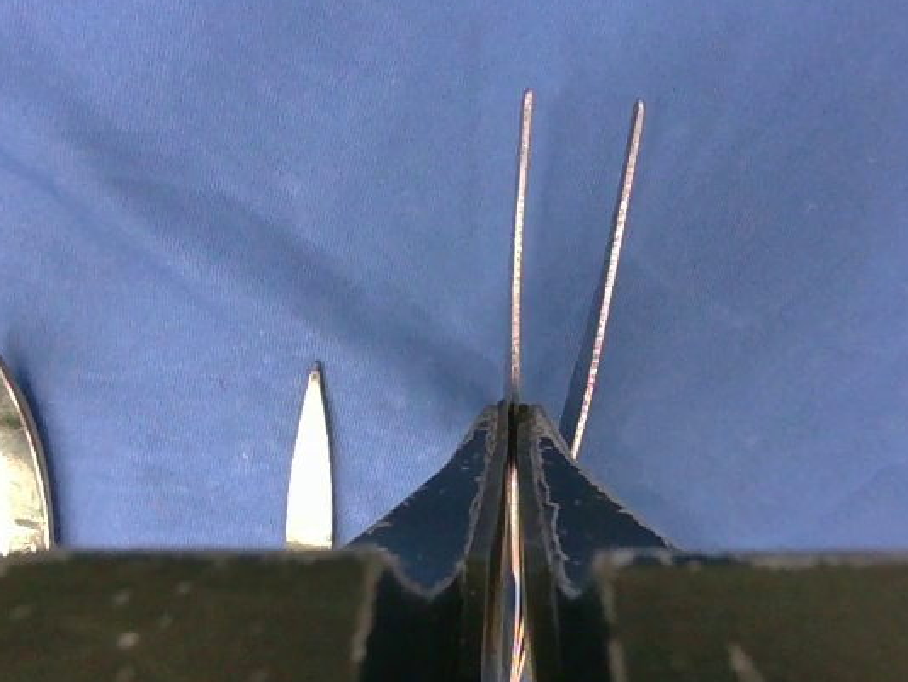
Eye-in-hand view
What's the horizontal offset of the thin silver tweezer-like instrument near 5,434 from the tool tip in this view? Tell me briefly.
Answer:
Around 108 millimetres to the left.
